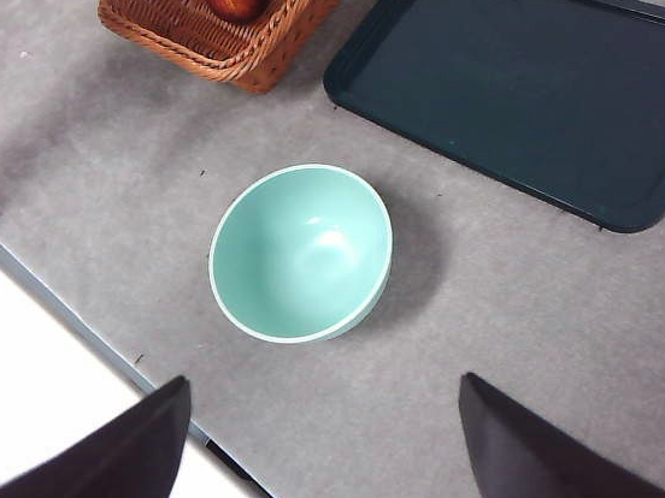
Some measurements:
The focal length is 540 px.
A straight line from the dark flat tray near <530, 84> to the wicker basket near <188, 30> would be 31.2 centimetres long.
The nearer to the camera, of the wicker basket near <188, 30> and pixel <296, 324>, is pixel <296, 324>.
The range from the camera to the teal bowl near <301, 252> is 38.7 centimetres.
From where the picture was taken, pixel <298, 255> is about 38.7 centimetres away.
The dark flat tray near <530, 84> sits 39.4 centimetres from the camera.
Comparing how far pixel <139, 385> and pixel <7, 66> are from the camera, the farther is pixel <7, 66>.
